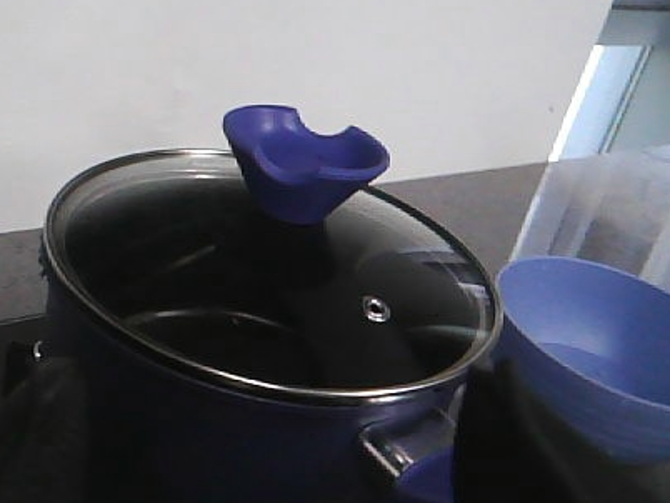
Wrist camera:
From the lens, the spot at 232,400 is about 234 millimetres away.
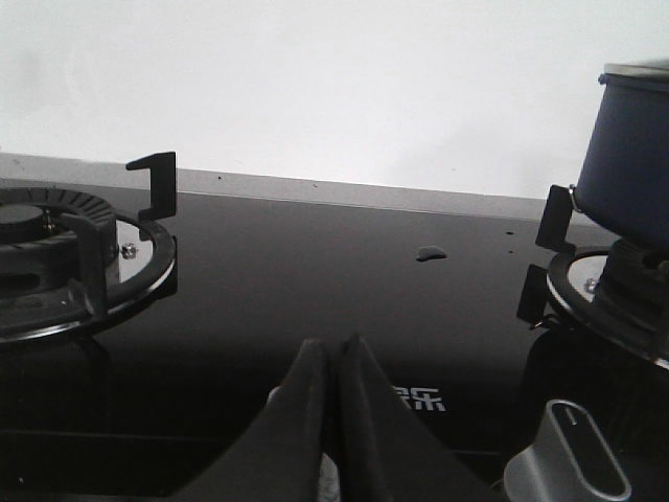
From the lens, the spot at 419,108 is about 545 millimetres away.
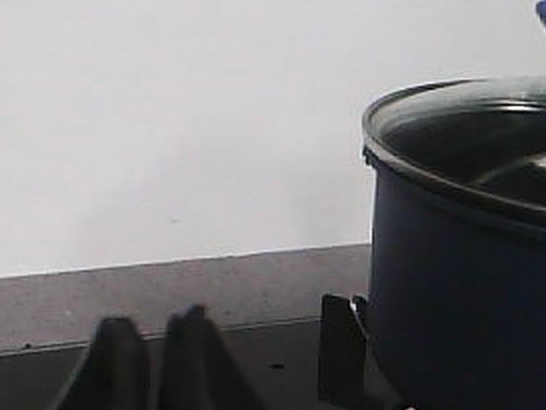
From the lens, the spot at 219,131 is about 582 millimetres away.
